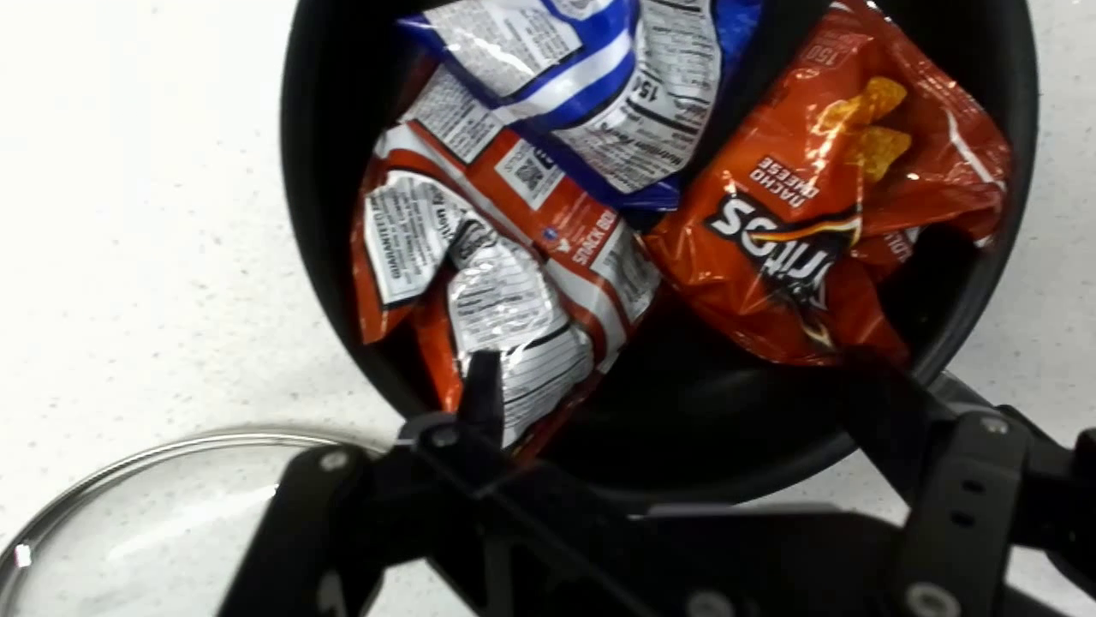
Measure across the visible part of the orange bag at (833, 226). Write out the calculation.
Actual span ≈ 13.4 cm
Endpoints: (740, 343), (951, 79)
Apparent span = sqrt((951 - 740)^2 + (343 - 79)^2) = 338 px
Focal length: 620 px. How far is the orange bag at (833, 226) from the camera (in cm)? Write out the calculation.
Distance = focal length * actual span / apparent span = 620 * 13.4 / 338 = 24.6 cm
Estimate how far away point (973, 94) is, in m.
0.252
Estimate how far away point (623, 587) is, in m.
0.073
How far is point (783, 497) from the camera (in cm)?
33.3
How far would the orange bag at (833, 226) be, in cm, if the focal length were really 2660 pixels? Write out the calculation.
Distance = focal length * actual span / apparent span = 2660 * 13.4 / 338 = 105.5 cm
